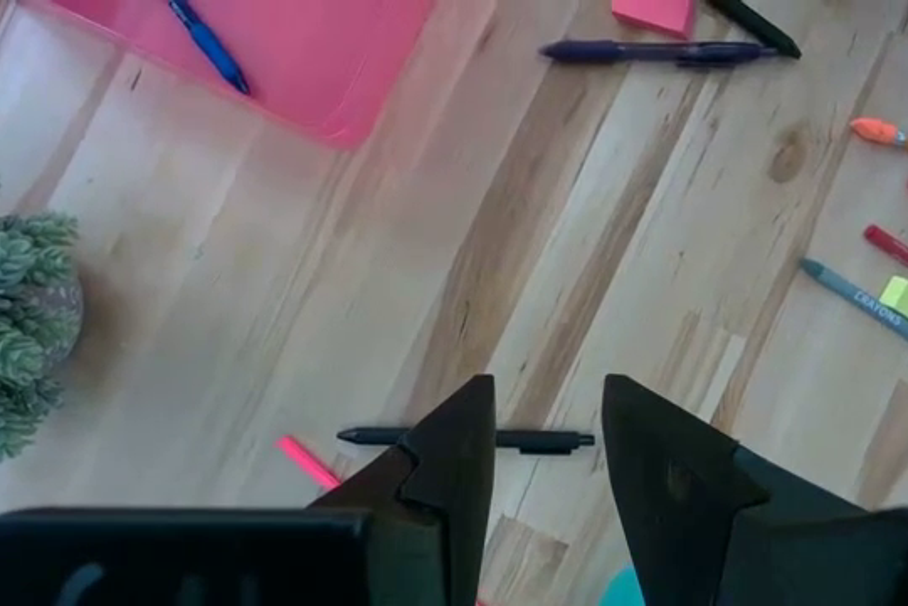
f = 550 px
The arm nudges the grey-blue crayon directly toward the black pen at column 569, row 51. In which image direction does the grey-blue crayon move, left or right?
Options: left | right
left

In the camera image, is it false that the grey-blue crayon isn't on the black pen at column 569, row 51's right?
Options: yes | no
yes

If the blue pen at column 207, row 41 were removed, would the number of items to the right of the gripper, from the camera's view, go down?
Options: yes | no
no

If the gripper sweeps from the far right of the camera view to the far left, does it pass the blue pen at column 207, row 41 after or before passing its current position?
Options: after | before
after

